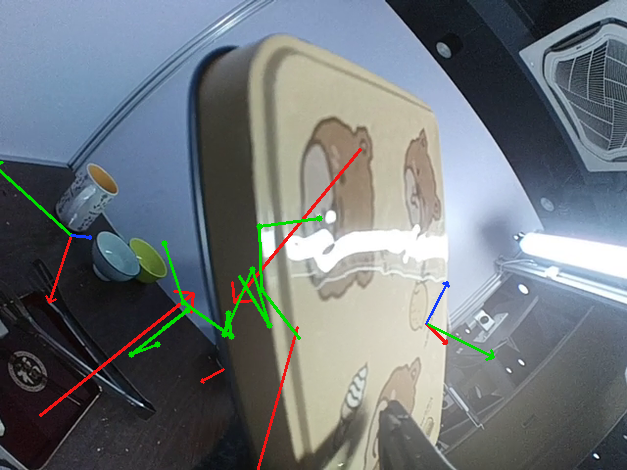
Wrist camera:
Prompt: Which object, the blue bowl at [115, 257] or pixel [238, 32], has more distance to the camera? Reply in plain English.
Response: Of the two, the blue bowl at [115, 257] and pixel [238, 32], the farther is pixel [238, 32].

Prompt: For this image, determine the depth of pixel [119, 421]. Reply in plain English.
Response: The distance between the lens and pixel [119, 421] is 34.6 cm.

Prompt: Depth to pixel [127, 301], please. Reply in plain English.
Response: The depth at pixel [127, 301] is 56.9 cm.

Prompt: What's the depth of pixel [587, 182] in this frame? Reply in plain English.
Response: By my estimate, pixel [587, 182] is 203.5 cm from the camera.

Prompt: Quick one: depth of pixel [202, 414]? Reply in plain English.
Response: The range from the camera to pixel [202, 414] is 51.5 cm.

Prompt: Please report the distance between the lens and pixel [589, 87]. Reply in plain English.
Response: By my estimate, pixel [589, 87] is 121.0 cm from the camera.

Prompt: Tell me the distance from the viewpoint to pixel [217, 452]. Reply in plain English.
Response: Relative to the camera, pixel [217, 452] sits at a depth of 6.2 cm.

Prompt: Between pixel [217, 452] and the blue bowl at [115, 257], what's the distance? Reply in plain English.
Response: Straight-line distance, pixel [217, 452] to the blue bowl at [115, 257]: 61.8 cm.

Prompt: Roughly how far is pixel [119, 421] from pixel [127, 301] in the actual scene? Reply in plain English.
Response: The estimated distance from pixel [127, 301] to pixel [119, 421] is 28.0 cm.

